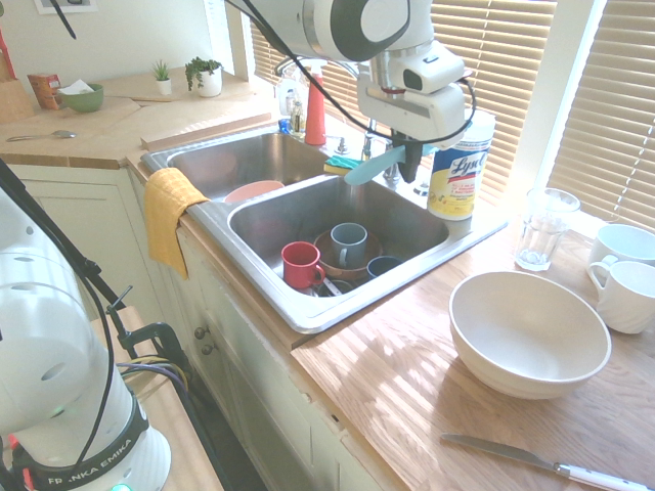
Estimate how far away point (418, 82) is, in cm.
49.1
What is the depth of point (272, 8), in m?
0.47
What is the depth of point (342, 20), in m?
0.41
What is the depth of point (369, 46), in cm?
42.9
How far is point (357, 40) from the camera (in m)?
0.42
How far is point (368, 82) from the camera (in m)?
0.60
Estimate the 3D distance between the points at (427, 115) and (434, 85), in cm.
5.4
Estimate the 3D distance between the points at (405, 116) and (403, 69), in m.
0.08
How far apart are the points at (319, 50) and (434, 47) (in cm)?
15.4
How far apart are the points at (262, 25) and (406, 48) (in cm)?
17.9
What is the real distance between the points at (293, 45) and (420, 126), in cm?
19.8
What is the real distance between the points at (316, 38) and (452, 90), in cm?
17.9
